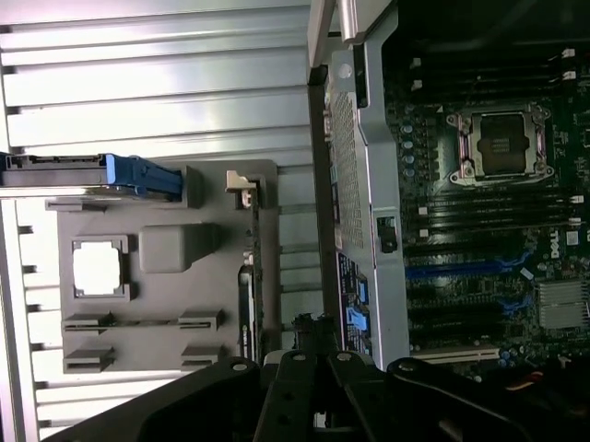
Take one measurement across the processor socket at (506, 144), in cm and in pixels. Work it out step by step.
True size ≈ 8.3 cm
Endpoints: (458, 148), (545, 142)
Size in the image = √((545 − 458)² + (148 − 142)²) = 87 px
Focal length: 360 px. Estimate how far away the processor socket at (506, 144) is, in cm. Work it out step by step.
Depth = focal length × true size / size in the image = 360 × 8.3 / 87 = 34.3 cm
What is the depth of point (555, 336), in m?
0.352
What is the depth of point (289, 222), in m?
0.362
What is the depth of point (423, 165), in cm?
34.2
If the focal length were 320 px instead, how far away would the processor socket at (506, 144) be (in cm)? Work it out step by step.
Depth = focal length × true size / size in the image = 320 × 8.3 / 87 = 30.5 cm
